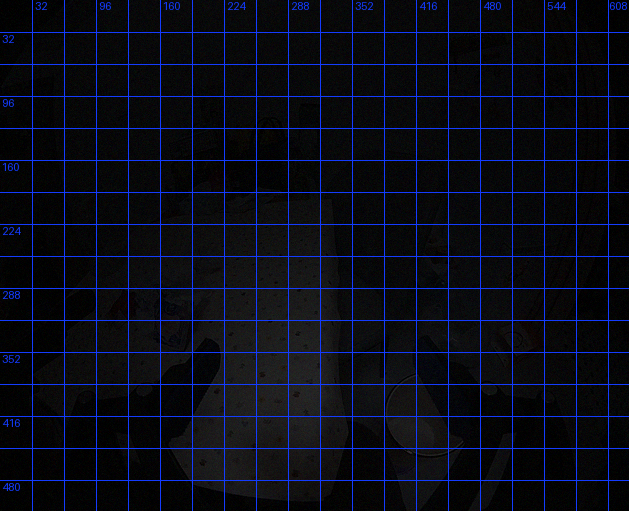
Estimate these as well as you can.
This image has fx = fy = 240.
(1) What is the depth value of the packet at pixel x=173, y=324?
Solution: 11.1 inches
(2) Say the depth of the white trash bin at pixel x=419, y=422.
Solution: 23.8 inches
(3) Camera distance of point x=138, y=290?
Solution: 12.3 inches
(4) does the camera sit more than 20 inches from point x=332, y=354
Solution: Nope
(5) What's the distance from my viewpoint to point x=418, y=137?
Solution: 41.8 inches
